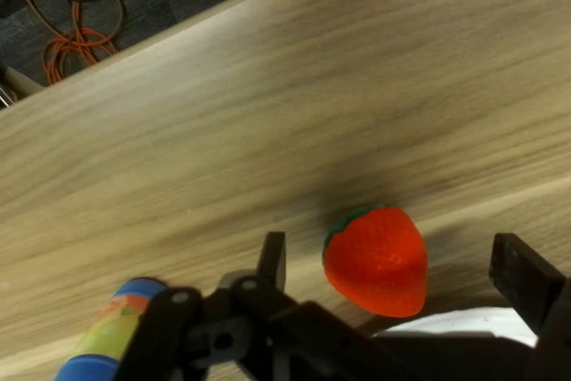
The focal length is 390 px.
Operator: Tell me if the strawberry at (379,262) would slide into a 83 mm opening without touching the sides.
Robot: yes
Operator: distance camera the worktop at (188,158)
Measure in millimetres. Reply in plain English.
Robot: That's 178 mm.
Operator: Depth to the strawberry at (379,262), please. Measure in millimetres. Reply in plain English.
Robot: I'd say 153 mm.
